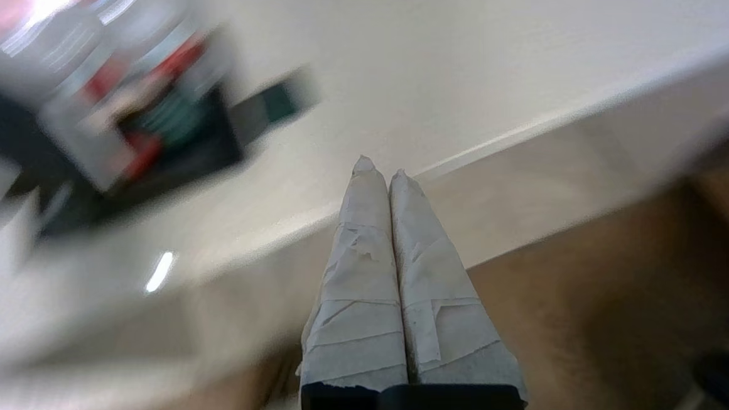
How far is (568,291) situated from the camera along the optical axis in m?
1.25

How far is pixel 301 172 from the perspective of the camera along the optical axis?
525 mm

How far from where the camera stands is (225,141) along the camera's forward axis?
510 millimetres

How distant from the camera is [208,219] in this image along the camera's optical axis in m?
0.52

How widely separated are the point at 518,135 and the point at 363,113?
0.20 meters

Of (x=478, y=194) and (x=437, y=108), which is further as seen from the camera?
(x=478, y=194)

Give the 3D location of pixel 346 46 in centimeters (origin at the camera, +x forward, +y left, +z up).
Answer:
(57.6, 2.7, 22.4)

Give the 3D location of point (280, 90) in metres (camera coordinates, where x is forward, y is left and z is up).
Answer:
(0.571, 0.120, 0.162)

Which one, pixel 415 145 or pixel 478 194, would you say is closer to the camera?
pixel 415 145

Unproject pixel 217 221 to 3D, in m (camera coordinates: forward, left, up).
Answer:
(0.520, 0.192, -0.022)

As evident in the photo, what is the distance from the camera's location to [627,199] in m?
1.30

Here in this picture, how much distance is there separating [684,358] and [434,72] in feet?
3.84

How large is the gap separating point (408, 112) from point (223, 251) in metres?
0.30

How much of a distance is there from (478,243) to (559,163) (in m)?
0.40

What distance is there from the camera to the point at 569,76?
515 mm

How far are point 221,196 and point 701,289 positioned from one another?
137.1 centimetres

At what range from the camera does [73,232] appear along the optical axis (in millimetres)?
542

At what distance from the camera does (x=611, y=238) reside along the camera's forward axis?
129.2 cm

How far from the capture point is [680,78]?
505mm

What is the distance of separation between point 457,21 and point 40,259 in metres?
0.66
